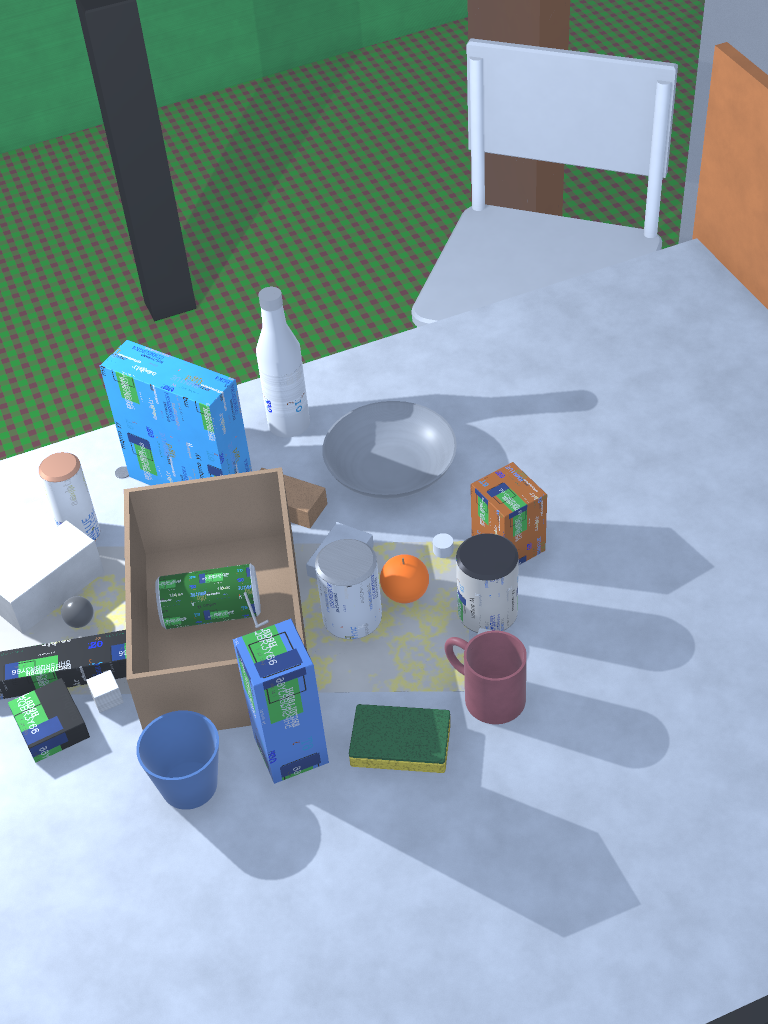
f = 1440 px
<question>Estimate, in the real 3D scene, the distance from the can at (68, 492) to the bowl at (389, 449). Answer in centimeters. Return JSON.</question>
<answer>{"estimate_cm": 44}</answer>
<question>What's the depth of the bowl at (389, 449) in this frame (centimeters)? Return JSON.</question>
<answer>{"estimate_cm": 199}</answer>
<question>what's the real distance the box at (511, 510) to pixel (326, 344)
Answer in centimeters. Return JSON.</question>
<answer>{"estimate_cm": 189}</answer>
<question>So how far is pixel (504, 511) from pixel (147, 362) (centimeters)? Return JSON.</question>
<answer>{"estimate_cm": 50}</answer>
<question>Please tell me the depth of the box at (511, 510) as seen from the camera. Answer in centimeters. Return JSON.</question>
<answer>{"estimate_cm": 176}</answer>
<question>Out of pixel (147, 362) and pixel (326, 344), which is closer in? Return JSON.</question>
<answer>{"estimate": "pixel (147, 362)"}</answer>
